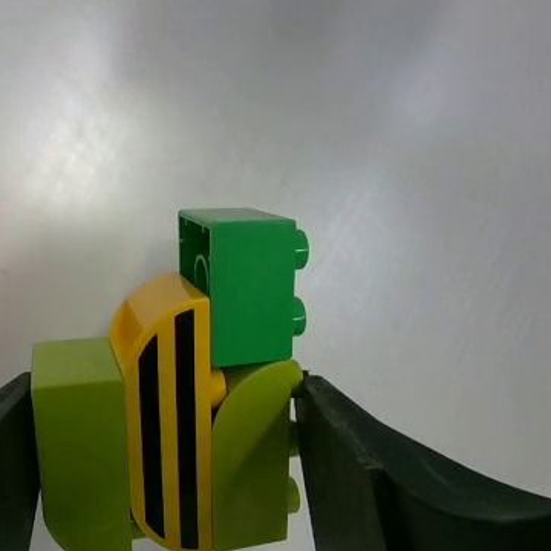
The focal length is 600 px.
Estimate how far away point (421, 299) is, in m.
0.235
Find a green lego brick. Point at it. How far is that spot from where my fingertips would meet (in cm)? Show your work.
Where the fingertips would meet: at (172, 387), depth ≈ 14.9 cm
Green lego brick: at (77, 380), depth ≈ 12.2 cm
Ahead = object depth - fingertip depth = 12.2 - 14.9 = -2.7 cm
Right of the fingertips ≈ -1.8 cm
Down from the fingertips ≈ -0.5 cm
Distance = √(ahead² + right² + down²) = √((-2.7)² + (-1.8)² + (-0.5)²) = 3.3 cm
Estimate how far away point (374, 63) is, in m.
0.221
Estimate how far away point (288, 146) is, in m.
0.217
